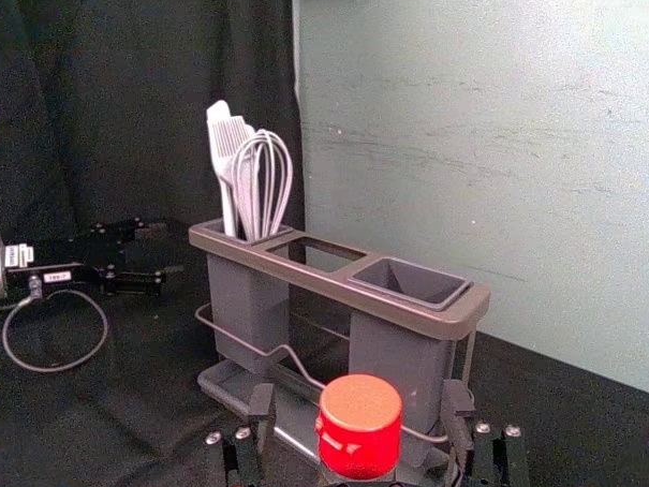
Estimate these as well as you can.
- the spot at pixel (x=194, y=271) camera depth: 65.8 centimeters.
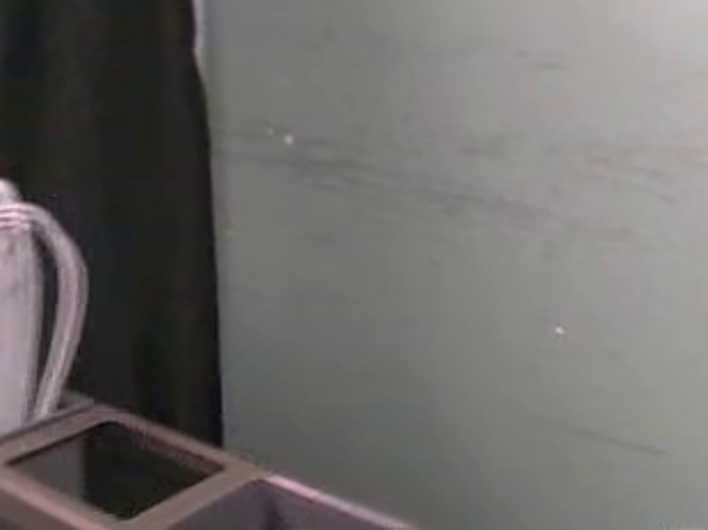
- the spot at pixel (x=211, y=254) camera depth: 102.5 centimeters.
